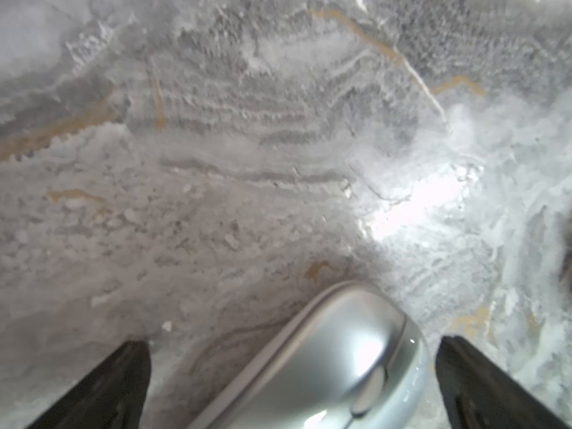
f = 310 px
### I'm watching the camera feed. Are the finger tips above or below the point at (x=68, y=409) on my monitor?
Above.

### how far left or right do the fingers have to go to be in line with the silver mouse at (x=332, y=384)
0.5 in right.

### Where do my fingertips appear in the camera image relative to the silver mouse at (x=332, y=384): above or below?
Above.

